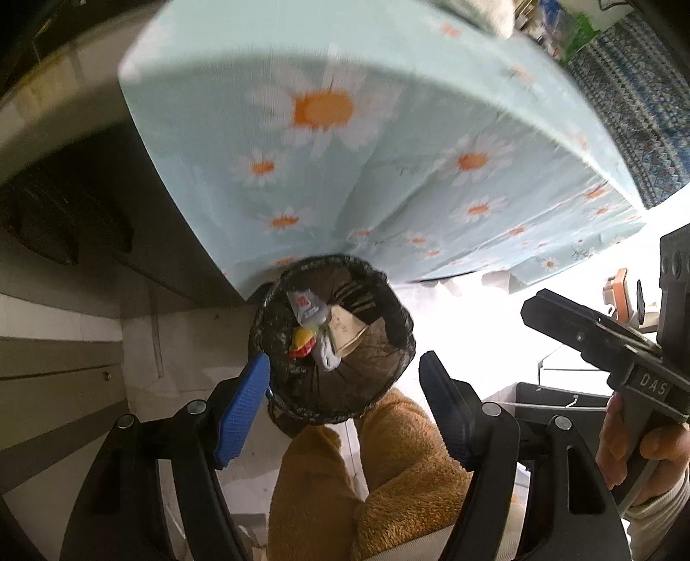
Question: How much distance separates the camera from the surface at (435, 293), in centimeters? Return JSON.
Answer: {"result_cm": 109}

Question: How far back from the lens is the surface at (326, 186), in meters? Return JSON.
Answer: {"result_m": 0.17}

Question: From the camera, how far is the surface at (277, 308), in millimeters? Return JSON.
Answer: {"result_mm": 435}

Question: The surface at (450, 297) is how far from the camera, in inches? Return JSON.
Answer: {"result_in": 44}

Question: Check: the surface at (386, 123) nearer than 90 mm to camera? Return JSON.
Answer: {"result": false}

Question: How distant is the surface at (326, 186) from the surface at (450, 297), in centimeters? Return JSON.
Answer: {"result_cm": 106}

